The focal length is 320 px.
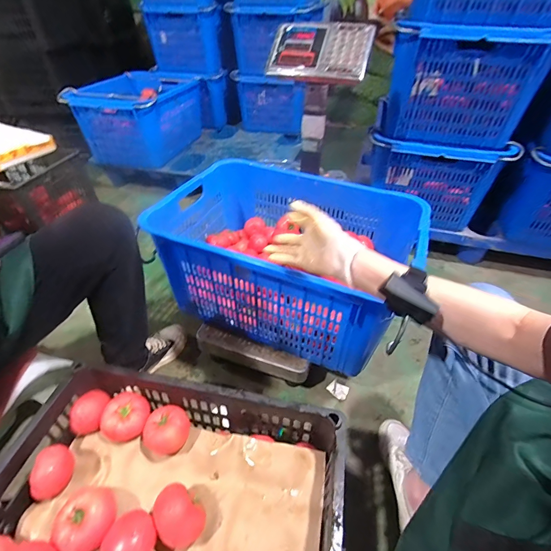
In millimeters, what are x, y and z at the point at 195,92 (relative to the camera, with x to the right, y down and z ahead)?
(-436, -1004, 1764)

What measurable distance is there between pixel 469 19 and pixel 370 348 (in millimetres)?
846

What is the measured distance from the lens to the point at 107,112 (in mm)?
1471

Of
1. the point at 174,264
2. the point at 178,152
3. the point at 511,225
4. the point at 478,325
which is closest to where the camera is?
the point at 478,325

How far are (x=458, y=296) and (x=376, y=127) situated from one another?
906mm

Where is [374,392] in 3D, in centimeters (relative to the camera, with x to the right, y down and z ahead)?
(26.8, 31.8, 87.4)

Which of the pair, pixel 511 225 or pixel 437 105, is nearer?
pixel 437 105

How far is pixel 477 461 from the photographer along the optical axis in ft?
1.495

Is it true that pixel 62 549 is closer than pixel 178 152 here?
Yes

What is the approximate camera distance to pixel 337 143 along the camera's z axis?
81.07 inches

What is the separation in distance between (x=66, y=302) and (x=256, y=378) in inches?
20.14

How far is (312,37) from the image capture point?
32.34 inches

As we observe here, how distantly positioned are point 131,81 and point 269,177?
1428 mm

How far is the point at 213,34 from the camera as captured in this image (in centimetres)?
175.9

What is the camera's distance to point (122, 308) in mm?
750

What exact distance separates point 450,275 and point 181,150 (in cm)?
148.8

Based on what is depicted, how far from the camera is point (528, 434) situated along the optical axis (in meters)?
0.422

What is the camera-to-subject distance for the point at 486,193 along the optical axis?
40.23 inches

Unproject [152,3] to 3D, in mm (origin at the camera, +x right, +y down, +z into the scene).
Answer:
(-651, -1432, 1695)

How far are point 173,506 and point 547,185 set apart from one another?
117.9cm

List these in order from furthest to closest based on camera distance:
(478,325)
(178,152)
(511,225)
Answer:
1. (178,152)
2. (511,225)
3. (478,325)

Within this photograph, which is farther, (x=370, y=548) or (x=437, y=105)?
(x=437, y=105)

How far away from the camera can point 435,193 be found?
3.605 ft
